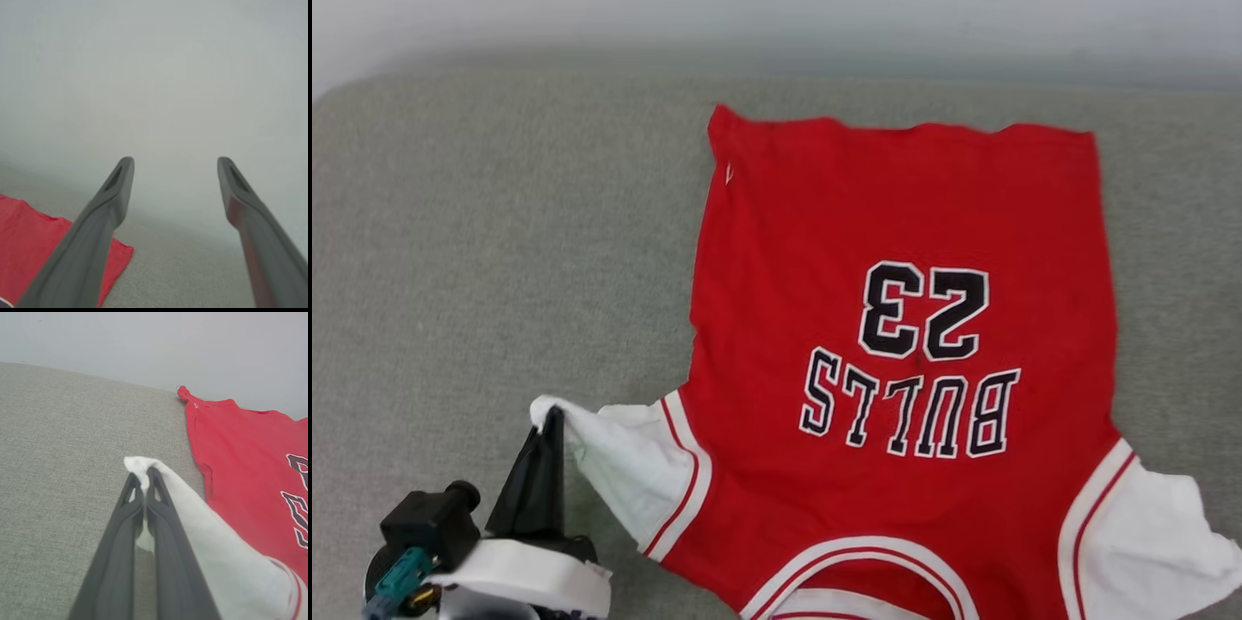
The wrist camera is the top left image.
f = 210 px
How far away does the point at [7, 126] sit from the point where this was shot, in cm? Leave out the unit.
63.8

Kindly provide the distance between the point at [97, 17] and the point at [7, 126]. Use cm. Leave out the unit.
41.6

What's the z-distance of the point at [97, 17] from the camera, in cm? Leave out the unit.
43.8

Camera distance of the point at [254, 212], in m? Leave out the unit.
0.073

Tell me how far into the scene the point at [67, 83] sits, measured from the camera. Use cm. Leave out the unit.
51.7

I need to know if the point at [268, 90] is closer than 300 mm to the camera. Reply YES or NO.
NO

